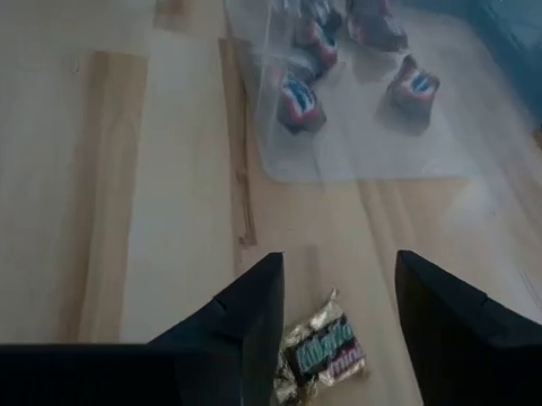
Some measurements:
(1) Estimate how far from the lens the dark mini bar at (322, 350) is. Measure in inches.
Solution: Its depth is about 5.2 inches.
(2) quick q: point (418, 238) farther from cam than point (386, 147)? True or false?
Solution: false
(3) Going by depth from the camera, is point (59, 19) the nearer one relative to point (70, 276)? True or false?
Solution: false
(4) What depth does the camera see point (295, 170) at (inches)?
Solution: Point (295, 170) sits about 7.7 inches away.
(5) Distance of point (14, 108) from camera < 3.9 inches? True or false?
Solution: false
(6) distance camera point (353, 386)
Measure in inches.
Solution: 5.5 inches from the camera.
